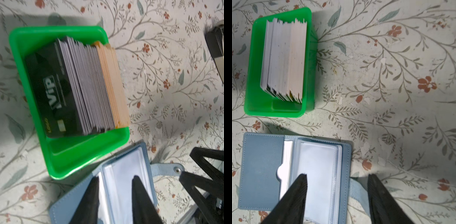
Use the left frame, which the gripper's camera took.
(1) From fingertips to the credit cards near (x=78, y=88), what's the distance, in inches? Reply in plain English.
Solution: From the end effector fingertips to the credit cards near (x=78, y=88) it is 3.4 inches.
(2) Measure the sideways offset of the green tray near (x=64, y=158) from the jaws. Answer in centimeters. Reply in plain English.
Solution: Centering the tool tip on the green tray near (x=64, y=158) calls for a sideways translation of 5.5 centimeters to the left.
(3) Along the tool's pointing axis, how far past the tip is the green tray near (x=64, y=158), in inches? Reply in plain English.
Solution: To be level with the green tray near (x=64, y=158), the gripper must still advance 2.3 inches.
